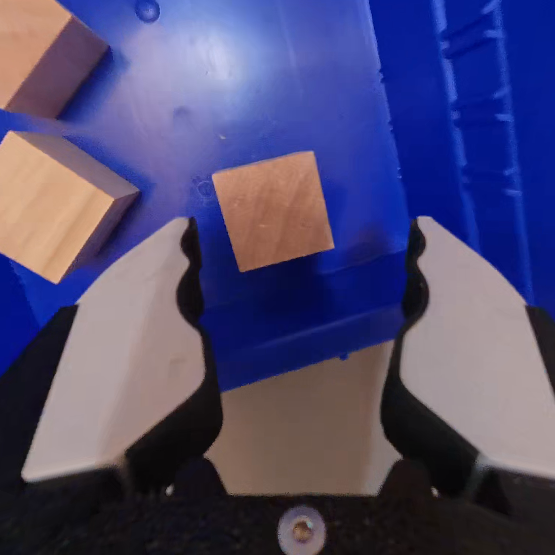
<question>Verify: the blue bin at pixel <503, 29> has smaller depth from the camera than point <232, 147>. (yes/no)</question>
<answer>Yes</answer>
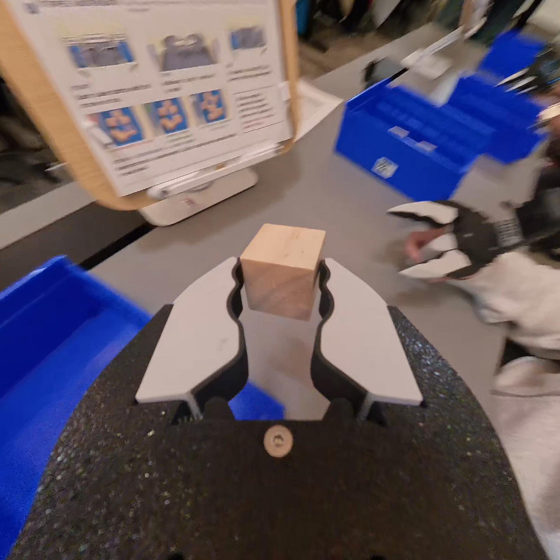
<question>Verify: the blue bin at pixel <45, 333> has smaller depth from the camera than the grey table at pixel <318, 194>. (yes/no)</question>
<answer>Yes</answer>
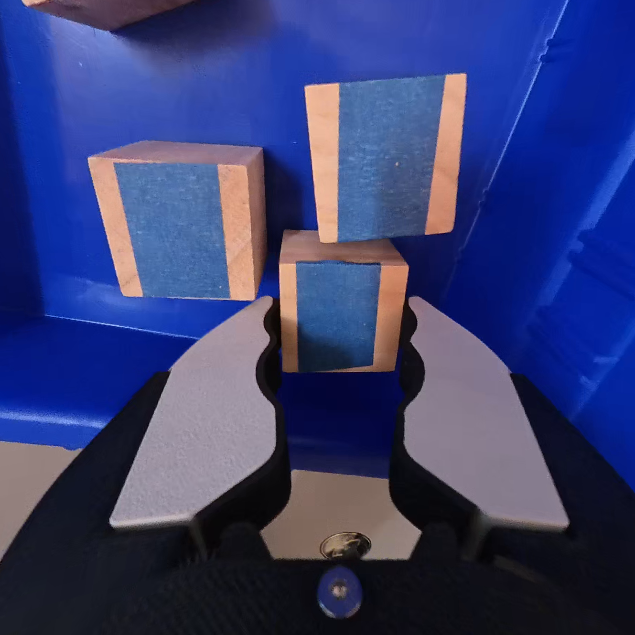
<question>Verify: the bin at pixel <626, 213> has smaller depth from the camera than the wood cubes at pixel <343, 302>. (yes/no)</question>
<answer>Yes</answer>
